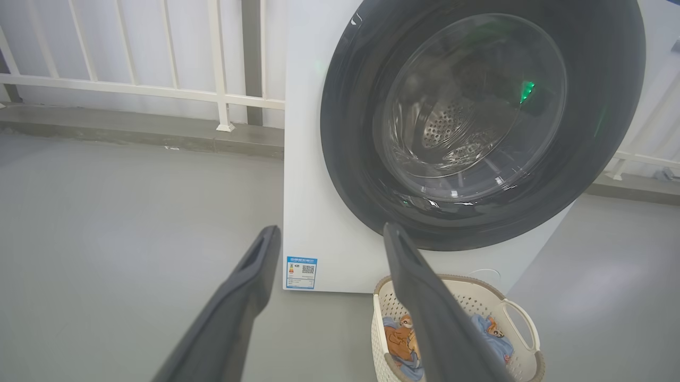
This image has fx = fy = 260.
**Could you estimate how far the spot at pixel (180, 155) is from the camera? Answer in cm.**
Approximately 116.3 cm.

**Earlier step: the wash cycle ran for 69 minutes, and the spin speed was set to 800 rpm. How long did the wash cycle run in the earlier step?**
69 minutes

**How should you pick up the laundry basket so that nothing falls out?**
Grip its rim or handle and keep it upright.

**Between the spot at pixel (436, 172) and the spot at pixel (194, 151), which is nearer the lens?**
The spot at pixel (436, 172).

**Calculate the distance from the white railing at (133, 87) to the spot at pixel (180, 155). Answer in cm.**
Approximately 34.2 cm.

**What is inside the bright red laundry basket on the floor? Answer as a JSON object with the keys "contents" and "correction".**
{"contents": "blue and brown fabric items", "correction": "the basket is off-white, not bright red"}

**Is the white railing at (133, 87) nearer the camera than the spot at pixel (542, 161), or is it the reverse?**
The spot at pixel (542, 161).

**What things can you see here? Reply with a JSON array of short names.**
["washing machine", "laundry basket", "clothes", "railing", "label sticker", "gripper fingers"]

